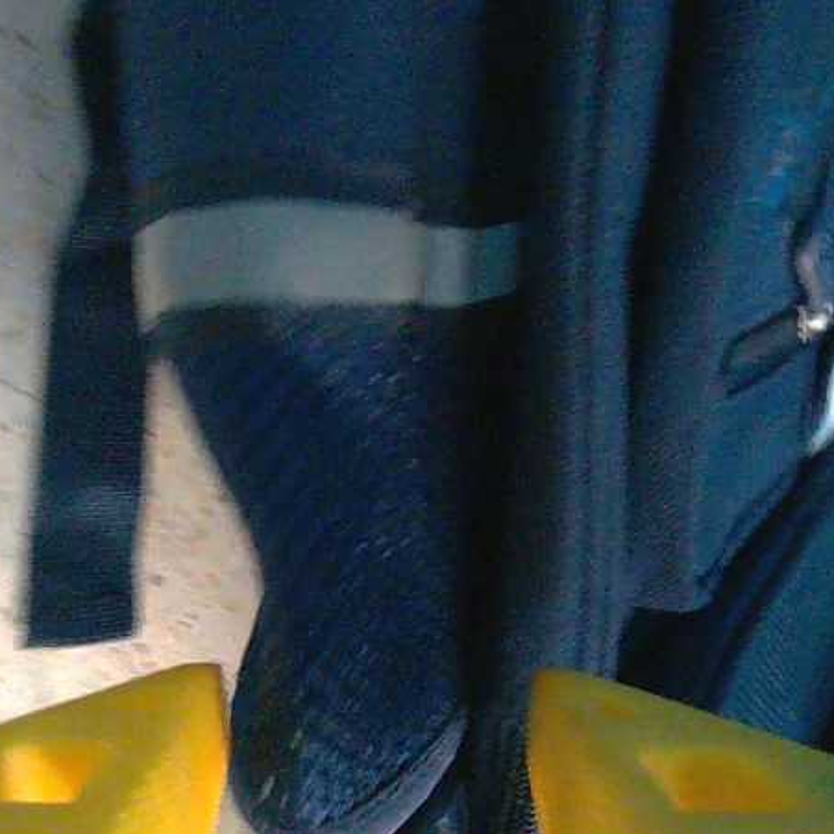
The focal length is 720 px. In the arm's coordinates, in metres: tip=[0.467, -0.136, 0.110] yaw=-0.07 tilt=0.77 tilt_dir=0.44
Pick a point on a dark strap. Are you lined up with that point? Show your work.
Dark strap: at (95, 402)
Spot straight below the gripper: (114, 550)
Gap right in the picture ~ -0.003 m
Gap up in the picture ~ 0.035 m
Picture right, in the arm's axes = (cos(yaw), sin(yaw)) = (cos(-0.07), sin(-0.07)) = (0.998, -0.070)
Picture up, in the arm's axes = (-sin(yaw), cos(yaw)) = (0.070, 0.998)
Move = gap right * picture right + gap up * picture up = -0.003 * (0.998, -0.070) + 0.035 * (0.070, 0.998) = (-0.001, 0.035) m
Target = tip + move = (0.467, -0.136) + (-0.001, 0.035) = (0.466, -0.101) m
Distance to move = sqrt((-0.001)**2 + 0.035**2) = 0.035 m
Lined up (within 0.02 m)? 0.035 >= 0.02, so no
